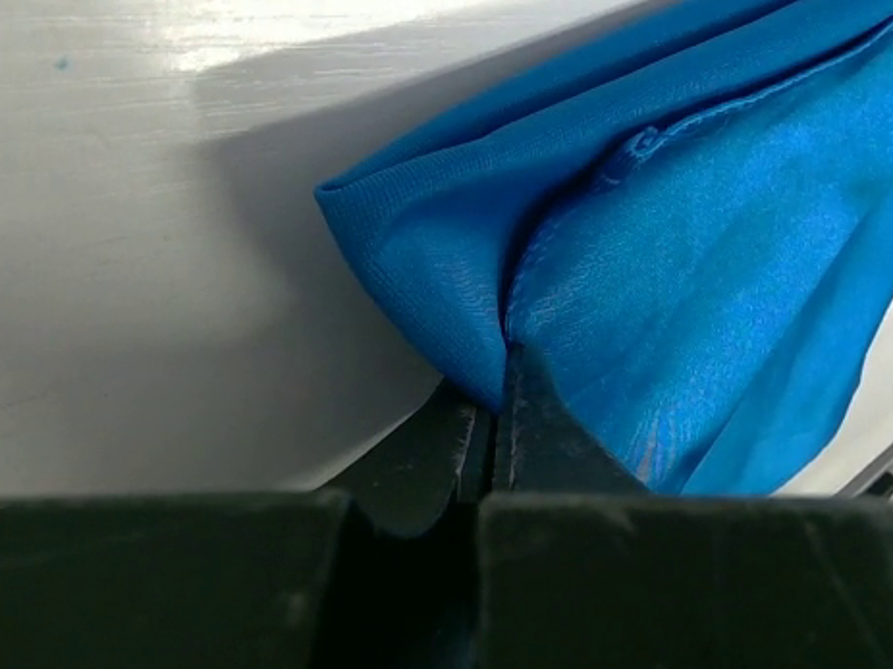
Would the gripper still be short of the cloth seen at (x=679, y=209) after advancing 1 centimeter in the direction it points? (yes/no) Yes.
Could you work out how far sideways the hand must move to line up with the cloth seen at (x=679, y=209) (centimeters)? 3.5 centimeters right.
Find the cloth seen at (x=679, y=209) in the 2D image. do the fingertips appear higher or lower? Lower.
